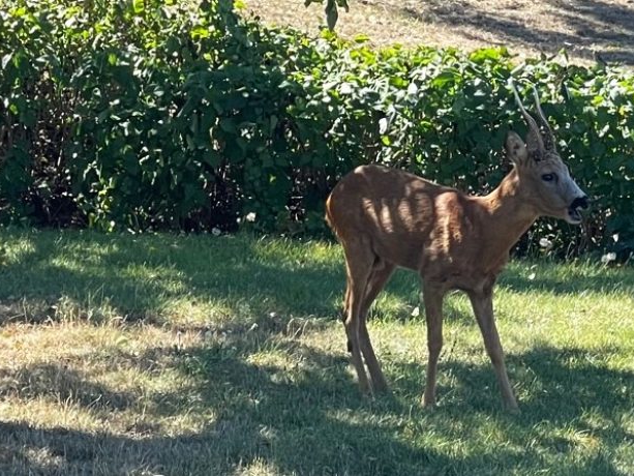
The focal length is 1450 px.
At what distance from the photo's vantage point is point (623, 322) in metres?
8.71

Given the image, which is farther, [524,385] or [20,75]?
[20,75]

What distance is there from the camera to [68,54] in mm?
10930

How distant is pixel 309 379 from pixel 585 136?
3508 millimetres

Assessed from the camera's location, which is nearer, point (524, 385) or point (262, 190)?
point (524, 385)

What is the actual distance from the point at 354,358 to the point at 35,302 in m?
2.28

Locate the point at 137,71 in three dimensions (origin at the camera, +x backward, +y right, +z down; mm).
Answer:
(-10657, -1326, -1223)

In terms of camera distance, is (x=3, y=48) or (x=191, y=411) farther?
(x=3, y=48)

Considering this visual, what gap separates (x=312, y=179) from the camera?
10859 millimetres

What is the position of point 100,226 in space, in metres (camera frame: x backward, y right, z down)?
(-10.91, -1.63, -0.09)

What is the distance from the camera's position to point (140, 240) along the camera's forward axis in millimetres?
10290

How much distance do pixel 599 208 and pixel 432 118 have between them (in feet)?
4.52

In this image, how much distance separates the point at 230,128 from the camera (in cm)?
1041

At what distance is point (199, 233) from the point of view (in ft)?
35.8

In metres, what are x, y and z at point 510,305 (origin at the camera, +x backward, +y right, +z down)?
(-8.98, 1.20, 0.42)

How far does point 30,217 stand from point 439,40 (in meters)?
8.15

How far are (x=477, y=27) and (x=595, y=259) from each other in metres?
9.16

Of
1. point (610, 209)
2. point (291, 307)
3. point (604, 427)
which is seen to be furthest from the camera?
point (610, 209)

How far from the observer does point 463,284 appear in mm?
7090

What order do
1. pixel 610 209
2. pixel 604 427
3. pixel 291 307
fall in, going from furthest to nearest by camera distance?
pixel 610 209 → pixel 291 307 → pixel 604 427

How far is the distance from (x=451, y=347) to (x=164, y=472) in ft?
8.49

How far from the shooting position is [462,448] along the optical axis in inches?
252

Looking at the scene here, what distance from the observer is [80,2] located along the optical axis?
11.1 m
